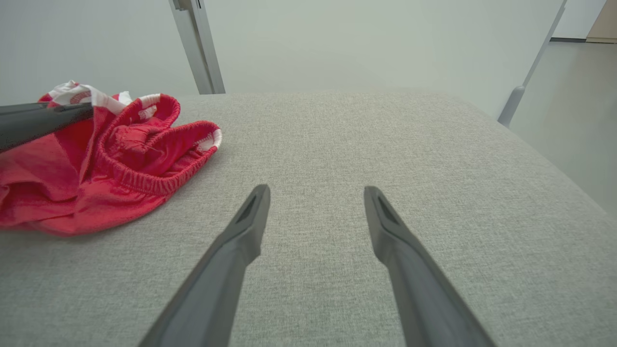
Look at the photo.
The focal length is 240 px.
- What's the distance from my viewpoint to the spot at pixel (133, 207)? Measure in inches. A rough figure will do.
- 7 in
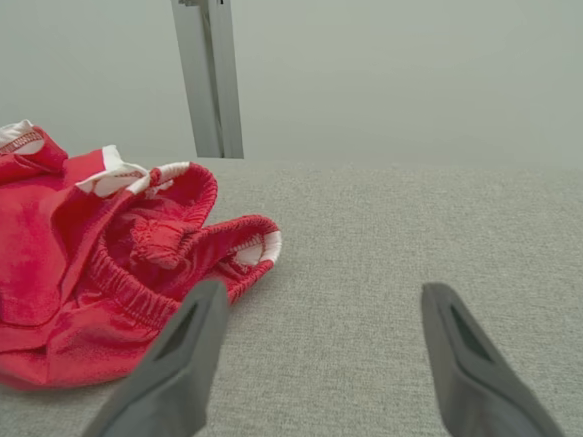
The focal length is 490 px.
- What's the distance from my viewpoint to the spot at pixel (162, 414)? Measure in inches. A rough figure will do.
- 3 in
